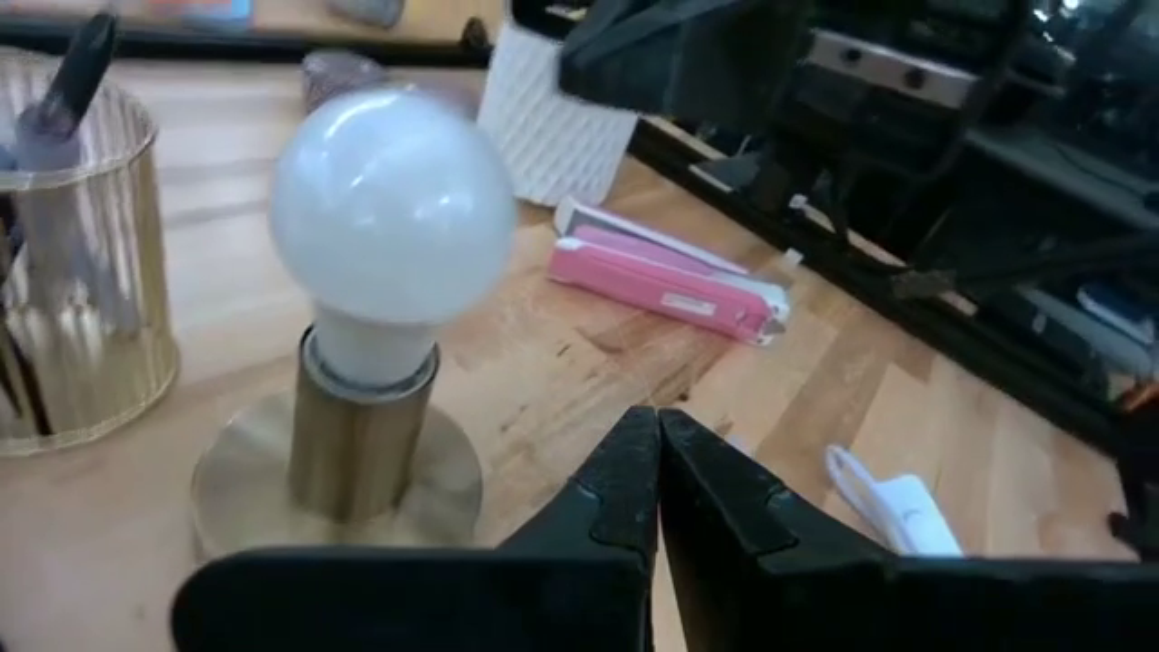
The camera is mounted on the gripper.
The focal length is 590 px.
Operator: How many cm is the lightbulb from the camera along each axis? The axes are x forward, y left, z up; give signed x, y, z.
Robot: (12.5, 4.1, 2.6)
